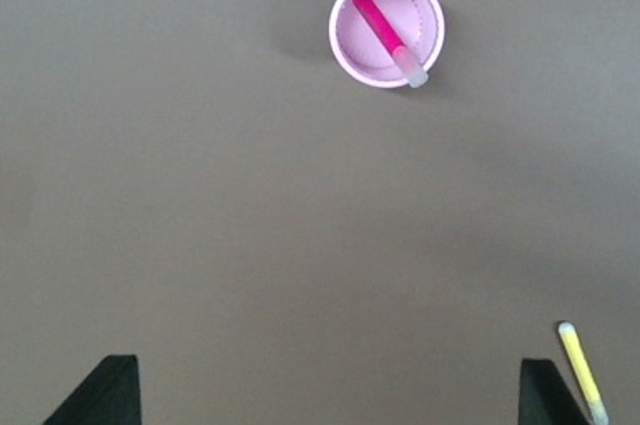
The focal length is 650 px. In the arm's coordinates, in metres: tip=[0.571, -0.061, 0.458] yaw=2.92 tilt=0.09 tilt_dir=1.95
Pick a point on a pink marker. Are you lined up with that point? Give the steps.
Pink marker: pixel (404, 63)
Going straight down, the gripper lands at: (334, 141)
Gap right in the image ≈ 0.058 m
Gap up in the image ≈ 0.076 m
Image right, in the arm's axes = (cos(yaw), sin(yaw)) = (cos(2.92), sin(2.92)) = (-0.976, 0.220)
Image up, in the arm's axes = (-sin(yaw), cos(yaw)) = (-0.220, -0.976)
Move = gap right * image right + gap up * image up = 0.058 * (-0.976, 0.220) + 0.076 * (-0.220, -0.976) = (-0.073, -0.061) m
Target = tip + move = (0.571, -0.061) + (-0.073, -0.061) = (0.498, -0.122) m
Distance to move = sqrt((-0.073)^2 + (-0.061)^2) = 0.095 m
Lined up (within 0.02 m)? 0.095 >= 0.02, so no
